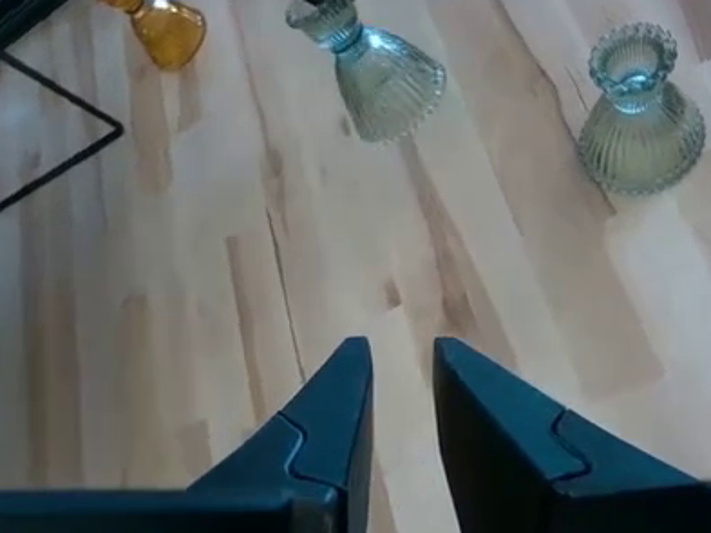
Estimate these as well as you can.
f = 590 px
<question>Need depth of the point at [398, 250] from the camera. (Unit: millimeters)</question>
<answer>413 mm.</answer>
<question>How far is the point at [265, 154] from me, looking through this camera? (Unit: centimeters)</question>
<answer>49 cm.</answer>
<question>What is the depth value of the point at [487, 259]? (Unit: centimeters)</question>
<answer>38 cm.</answer>
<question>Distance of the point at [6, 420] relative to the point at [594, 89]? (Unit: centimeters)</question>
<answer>58 cm.</answer>
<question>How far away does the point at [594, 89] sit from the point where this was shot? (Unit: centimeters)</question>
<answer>38 cm.</answer>
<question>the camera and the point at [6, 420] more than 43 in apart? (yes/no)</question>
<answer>No.</answer>
